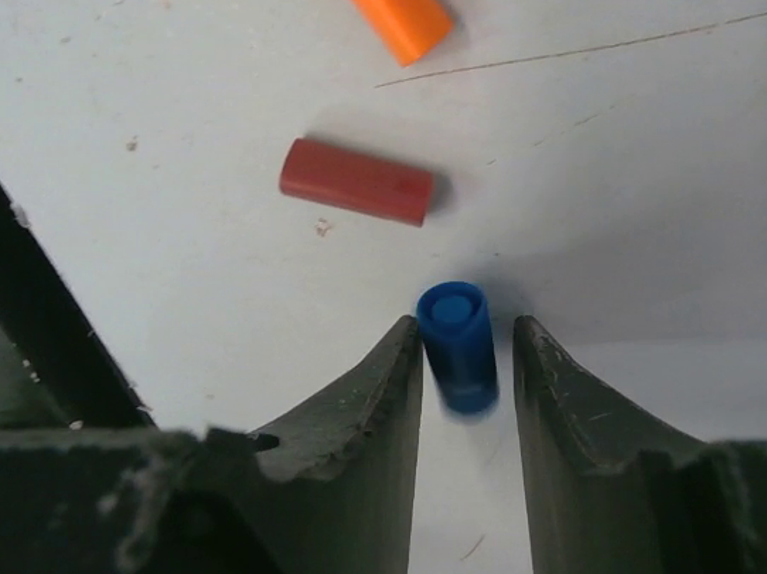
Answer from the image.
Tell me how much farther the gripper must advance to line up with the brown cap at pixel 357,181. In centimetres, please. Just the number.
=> 1.1
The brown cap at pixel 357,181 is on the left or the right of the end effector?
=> left
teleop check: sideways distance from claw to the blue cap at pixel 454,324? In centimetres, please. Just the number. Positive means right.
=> -0.2
